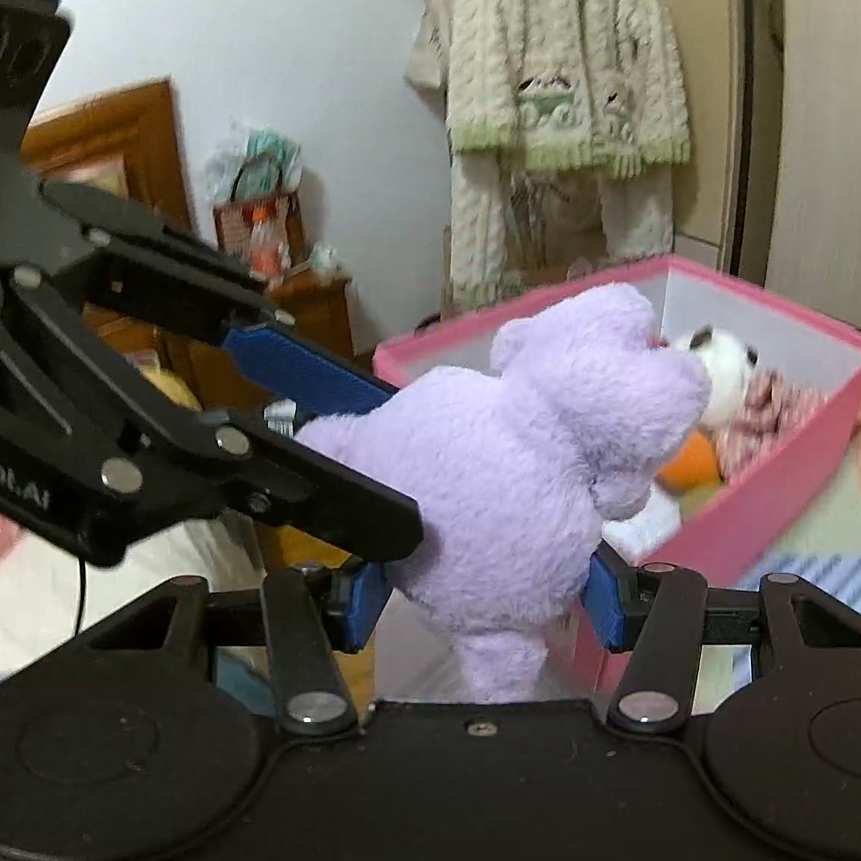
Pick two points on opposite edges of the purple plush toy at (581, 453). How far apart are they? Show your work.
Real size ≈ 8.7 cm
Edge pixels: (391, 579), (705, 373)
Size in pixels = √((705 − 391)² + (579 − 373)²) = 376 px
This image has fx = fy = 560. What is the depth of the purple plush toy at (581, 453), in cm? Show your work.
Distance = focal length × real size ÷ size in pixels = 560 × 8.7 ÷ 376 = 13.0 cm
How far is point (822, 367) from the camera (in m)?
0.36
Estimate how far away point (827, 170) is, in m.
0.85
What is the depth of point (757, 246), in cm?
115.3
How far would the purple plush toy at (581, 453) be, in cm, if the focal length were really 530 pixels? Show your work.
Distance = focal length × real size ÷ size in pixels = 530 × 8.7 ÷ 376 = 12.3 cm
